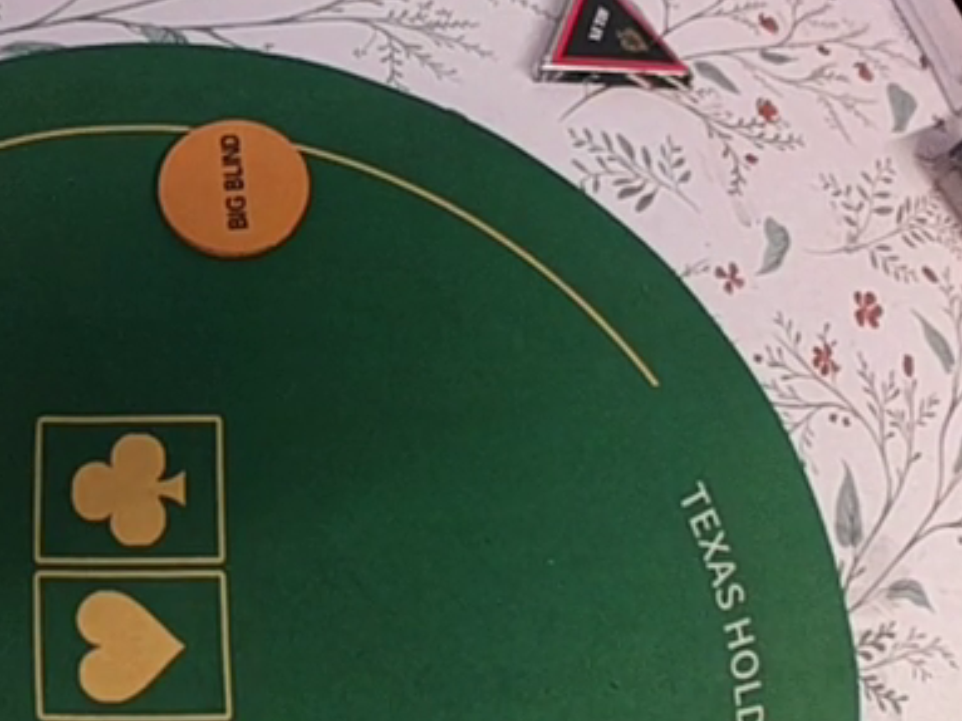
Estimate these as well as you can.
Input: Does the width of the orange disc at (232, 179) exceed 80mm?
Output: No
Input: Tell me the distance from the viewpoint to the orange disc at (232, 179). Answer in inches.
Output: 10.6in
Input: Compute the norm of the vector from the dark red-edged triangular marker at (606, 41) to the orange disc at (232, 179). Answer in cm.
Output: 15.5cm
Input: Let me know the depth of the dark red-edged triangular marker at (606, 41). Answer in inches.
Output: 12.1in
